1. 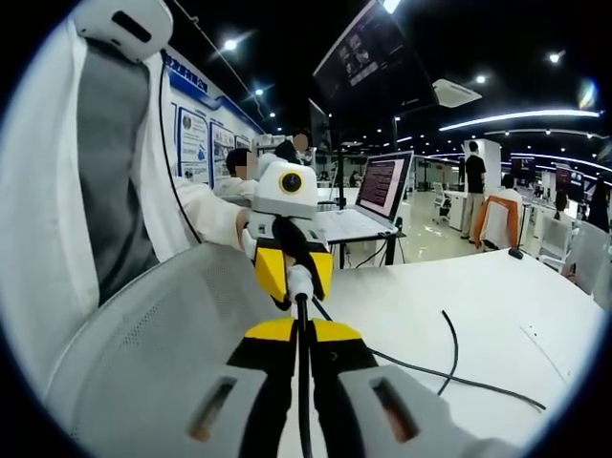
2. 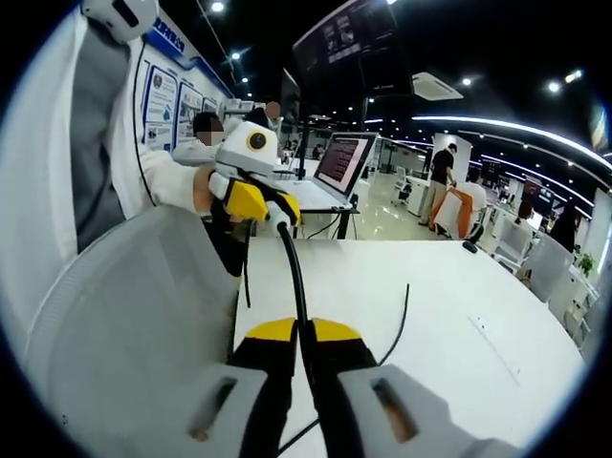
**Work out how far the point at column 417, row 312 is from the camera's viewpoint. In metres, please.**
~0.407 metres

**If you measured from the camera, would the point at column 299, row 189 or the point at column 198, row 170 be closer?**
the point at column 198, row 170

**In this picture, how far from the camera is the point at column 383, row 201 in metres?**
~4.474 metres

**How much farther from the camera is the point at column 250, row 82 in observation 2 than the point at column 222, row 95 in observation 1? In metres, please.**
1.212 metres

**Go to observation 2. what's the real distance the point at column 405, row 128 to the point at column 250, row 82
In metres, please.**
~4.357 metres

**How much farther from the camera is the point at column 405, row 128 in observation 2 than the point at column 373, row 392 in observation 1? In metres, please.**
4.737 metres

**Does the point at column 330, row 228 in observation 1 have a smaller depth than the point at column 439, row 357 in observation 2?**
no

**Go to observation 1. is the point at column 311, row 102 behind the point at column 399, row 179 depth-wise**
yes

